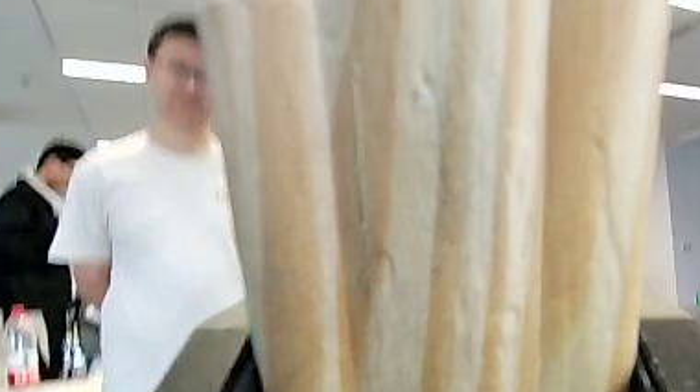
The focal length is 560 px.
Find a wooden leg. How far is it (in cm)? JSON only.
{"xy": [439, 116], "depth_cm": 6.0}
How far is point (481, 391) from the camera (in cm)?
6.5
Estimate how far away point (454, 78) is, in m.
0.059
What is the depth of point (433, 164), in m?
0.061
